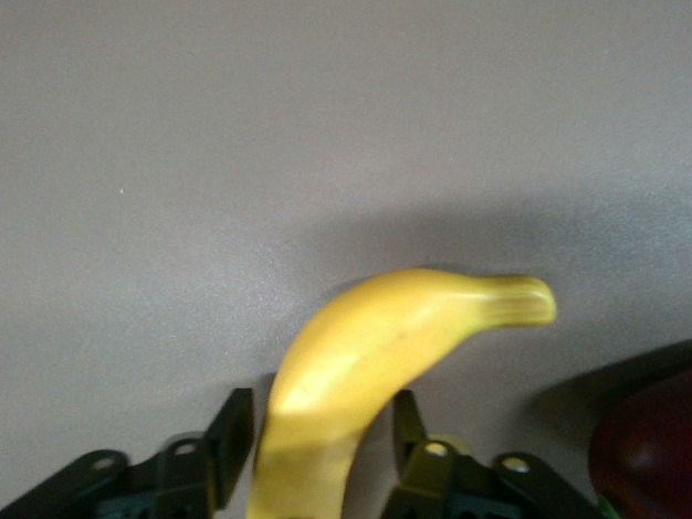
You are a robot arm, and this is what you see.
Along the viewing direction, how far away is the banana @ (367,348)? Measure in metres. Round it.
0.14 m

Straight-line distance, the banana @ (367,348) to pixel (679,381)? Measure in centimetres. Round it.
10 cm

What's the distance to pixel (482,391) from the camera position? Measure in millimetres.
163 mm

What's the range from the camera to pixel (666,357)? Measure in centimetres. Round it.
15 cm

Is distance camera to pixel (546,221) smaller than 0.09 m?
nope

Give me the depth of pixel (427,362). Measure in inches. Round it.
6 in

